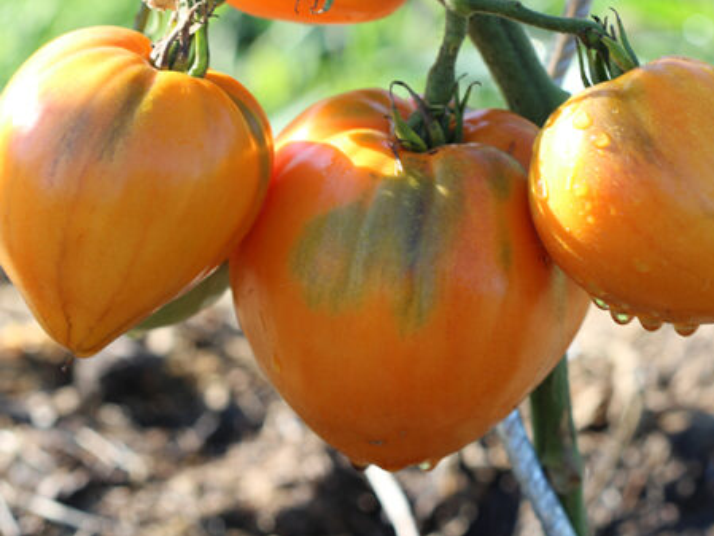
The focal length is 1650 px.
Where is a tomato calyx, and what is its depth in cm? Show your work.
Position in the image: (430, 120)
Endpoints: (391, 131), (466, 108)
Size in the image = √((466 - 391)² + (131 - 108)²) = 78 px
Real size ≈ 2.0 cm
Distance from the camera = focal length × real size / size in the image = 1650 × 2.0 / 78 = 42.3 cm
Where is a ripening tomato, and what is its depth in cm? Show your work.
Position in the image: (399, 287)
Endpoints: (317, 105), (469, 439)
Size in the image = √((469 - 317)² + (439 - 105)²) = 367 px
Real size ≈ 9.0 cm
Distance from the camera = focal length × real size / size in the image = 1650 × 9.0 / 367 = 40.5 cm
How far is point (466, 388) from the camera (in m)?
0.402
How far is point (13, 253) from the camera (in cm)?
38.3
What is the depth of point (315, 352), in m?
0.400
